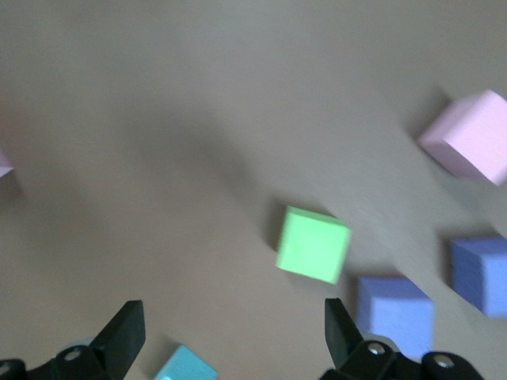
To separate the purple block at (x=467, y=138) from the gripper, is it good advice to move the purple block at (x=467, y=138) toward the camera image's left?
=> no
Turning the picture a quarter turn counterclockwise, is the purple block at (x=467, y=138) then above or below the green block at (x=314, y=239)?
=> above
